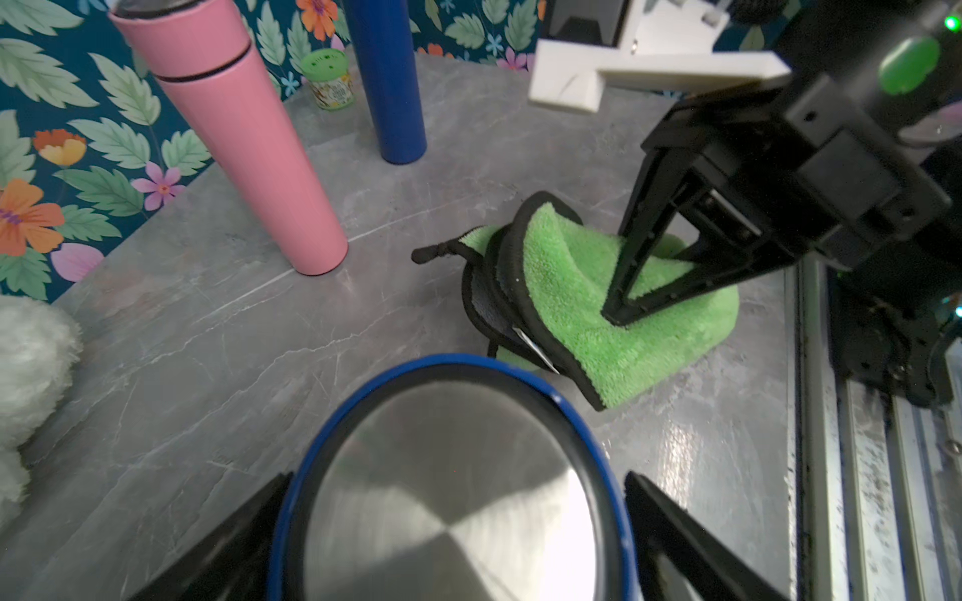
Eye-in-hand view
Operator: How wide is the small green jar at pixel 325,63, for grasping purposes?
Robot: 62 mm
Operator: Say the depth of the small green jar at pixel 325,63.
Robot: 512 mm
